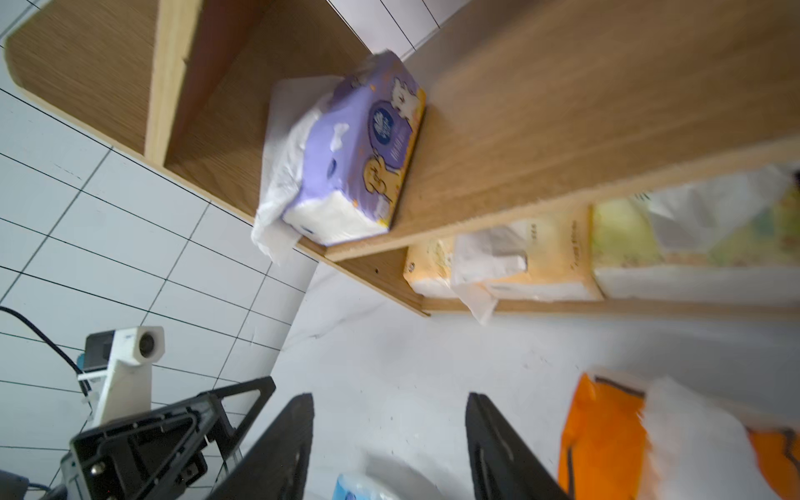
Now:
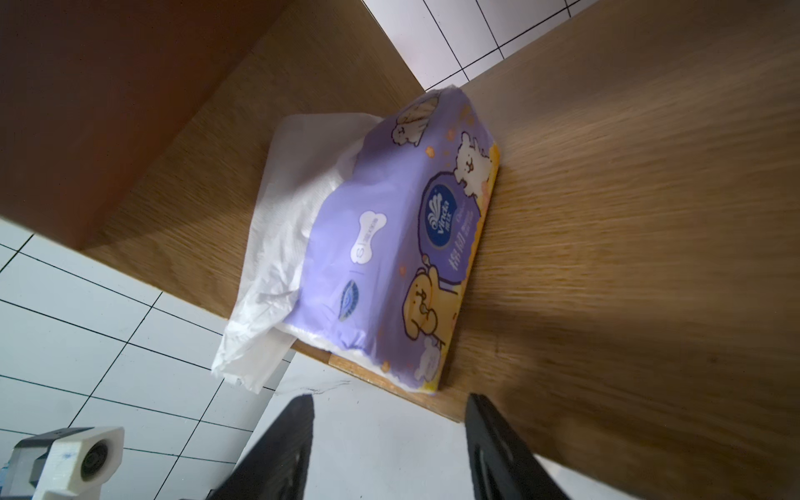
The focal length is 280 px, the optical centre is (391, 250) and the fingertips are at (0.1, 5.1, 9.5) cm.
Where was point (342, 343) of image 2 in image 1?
[329, 190]
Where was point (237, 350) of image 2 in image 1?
[267, 217]
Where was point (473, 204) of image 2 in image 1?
[405, 123]
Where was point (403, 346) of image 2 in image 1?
[365, 194]
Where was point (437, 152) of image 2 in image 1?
[377, 87]
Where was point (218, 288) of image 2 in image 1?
[245, 197]
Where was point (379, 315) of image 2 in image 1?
[348, 171]
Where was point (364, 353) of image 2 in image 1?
[342, 192]
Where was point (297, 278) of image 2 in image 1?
[299, 173]
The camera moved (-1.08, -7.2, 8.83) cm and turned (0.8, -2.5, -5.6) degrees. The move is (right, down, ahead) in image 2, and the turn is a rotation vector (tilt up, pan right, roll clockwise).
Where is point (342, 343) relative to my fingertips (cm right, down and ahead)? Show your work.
In image 1: (329, 190)
Lens distortion: small, but non-square pixels can throw off triangulation
Depth by eye ≈ 10.5 cm
Right of the camera ≈ -1.8 cm
Down from the camera ≈ 3.2 cm
Offset = (right, down, depth) - fingertips = (-1.8, 3.2, 10.5) - (0.1, 5.1, 9.5) = (-1.9, -1.9, 1.0) cm
Between the fingers? no
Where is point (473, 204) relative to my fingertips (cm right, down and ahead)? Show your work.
In image 1: (405, 123)
Lens distortion: small, but non-square pixels can throw off triangulation
Depth by eye ≈ 14.4 cm
Right of the camera ≈ 4.2 cm
Down from the camera ≈ -2.2 cm
Offset = (right, down, depth) - fingertips = (4.2, -2.2, 14.4) - (0.1, 5.1, 9.5) = (4.1, -7.3, 4.9) cm
Between the fingers? no
